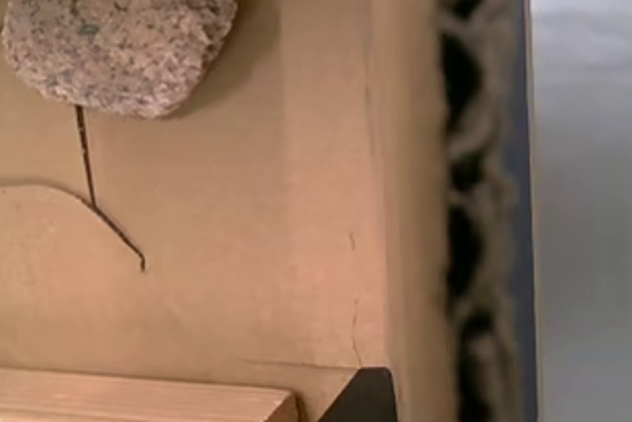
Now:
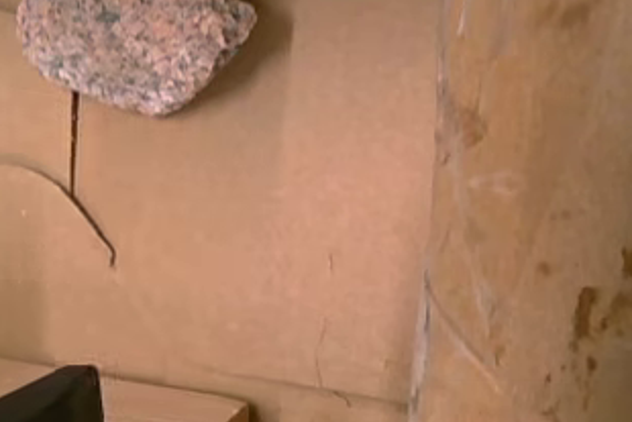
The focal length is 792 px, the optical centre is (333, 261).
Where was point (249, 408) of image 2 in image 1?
[295, 397]
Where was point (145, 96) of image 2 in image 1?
[143, 101]
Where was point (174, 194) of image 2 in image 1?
[189, 193]
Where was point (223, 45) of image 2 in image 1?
[206, 41]
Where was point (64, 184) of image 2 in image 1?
[84, 197]
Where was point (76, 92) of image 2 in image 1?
[78, 105]
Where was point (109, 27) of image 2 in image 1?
[91, 40]
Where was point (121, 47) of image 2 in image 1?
[107, 58]
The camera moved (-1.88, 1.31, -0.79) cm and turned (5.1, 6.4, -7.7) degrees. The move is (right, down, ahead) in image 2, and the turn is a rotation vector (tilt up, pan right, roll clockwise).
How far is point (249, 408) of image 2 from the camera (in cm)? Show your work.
In image 1: (295, 397)
Lens distortion: small
Without the rotation = (295, 397) rotated by (-5.1, -6.4, 7.7) degrees = (181, 460)
Shift in x = 181 − 249 = -68 px
Pixels from centre = 181 − 333 = -152 px
Depth = (focal length × move right − pixels from centre × move ahead) ÷ shift = (792 × (-1.88) − (-152) × (-0.79)) ÷ (-68) = (-1488.96 − 120.08) ÷ (-68) = -1609.04 ÷ (-68) = 23.7 cm
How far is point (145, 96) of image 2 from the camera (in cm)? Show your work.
In image 1: (143, 101)
Lens distortion: small
Without the rotation = (143, 101) rotated by (-5.1, -6.4, 7.7) degrees = (70, 139)
Shift in x = 70 − 145 = -75 px
Pixels from centre = 70 − 333 = -263 px
Depth = (focal length × move right − pixels from centre × move ahead) ÷ shift = (792 × (-1.88) − (-263) × (-0.79)) ÷ (-75) = (-1488.96 − 207.77) ÷ (-75) = -1696.73 ÷ (-75) = 22.6 cm
